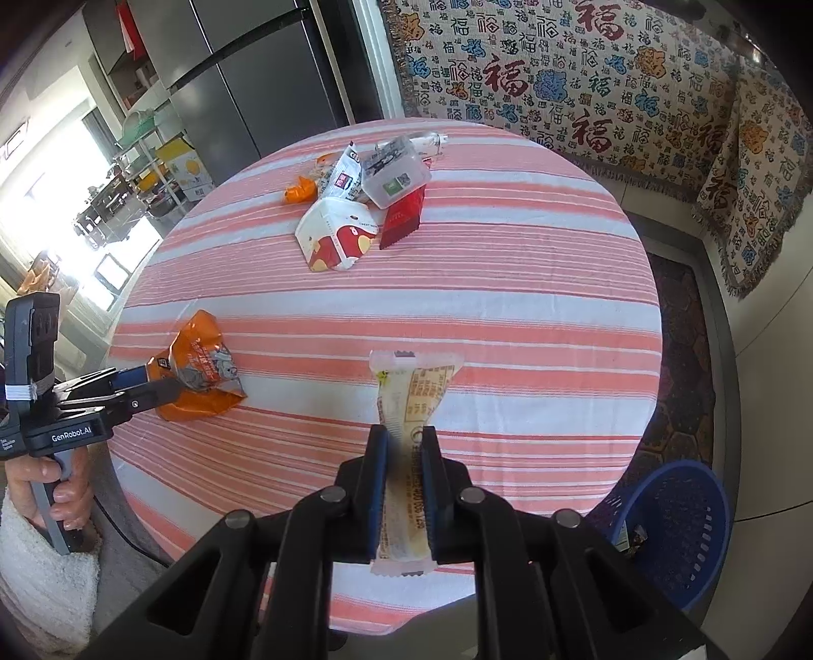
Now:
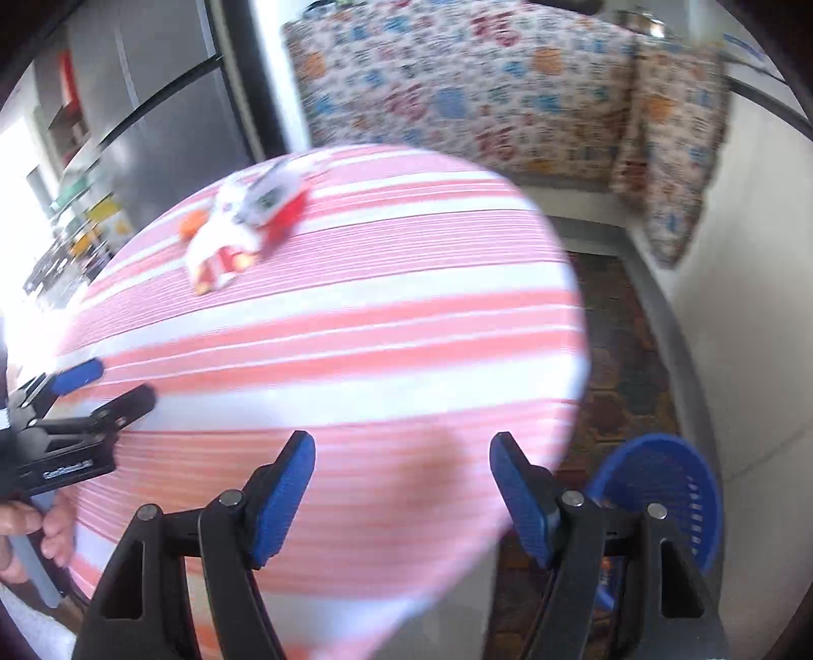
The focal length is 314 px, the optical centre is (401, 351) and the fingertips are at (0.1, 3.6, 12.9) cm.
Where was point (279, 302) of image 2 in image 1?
[405, 298]
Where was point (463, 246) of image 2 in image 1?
[580, 272]
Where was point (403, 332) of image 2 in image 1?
[523, 354]
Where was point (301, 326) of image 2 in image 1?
[428, 329]
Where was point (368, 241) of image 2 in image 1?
[492, 247]
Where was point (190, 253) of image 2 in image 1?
[303, 223]
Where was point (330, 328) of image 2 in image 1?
[456, 336]
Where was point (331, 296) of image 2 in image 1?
[458, 303]
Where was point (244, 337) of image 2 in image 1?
[366, 330]
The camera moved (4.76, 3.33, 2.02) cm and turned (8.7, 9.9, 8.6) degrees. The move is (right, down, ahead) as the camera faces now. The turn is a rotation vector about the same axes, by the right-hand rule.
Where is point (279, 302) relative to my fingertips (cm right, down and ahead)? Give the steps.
In image 1: (405, 298)
Lens distortion: too large to triangulate
Depth ≈ 20.7 cm
Right of the camera ≈ -8.6 cm
Down from the camera ≈ -3.4 cm
Offset = (right, down, depth) - fingertips = (-8.6, -3.4, 20.7) - (0.1, 3.6, 12.9) = (-8.7, -7.0, 7.8) cm
Between the fingers? no
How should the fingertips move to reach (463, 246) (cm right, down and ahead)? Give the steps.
In image 1: (580, 272)
Lens distortion: too large to triangulate
Depth ≈ 22.3 cm
Right of the camera ≈ 4.6 cm
Down from the camera ≈ -7.9 cm
Offset = (right, down, depth) - fingertips = (4.6, -7.9, 22.3) - (0.1, 3.6, 12.9) = (4.5, -11.5, 9.4) cm
Between the fingers? no
